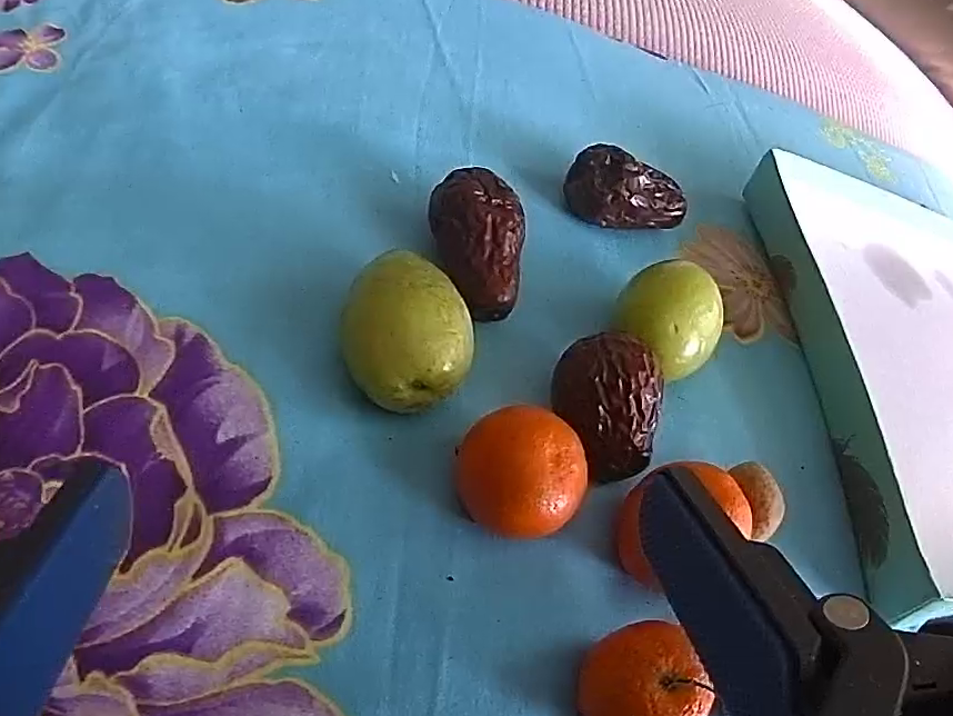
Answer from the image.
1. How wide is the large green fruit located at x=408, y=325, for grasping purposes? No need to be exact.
I'd say 4 centimeters.
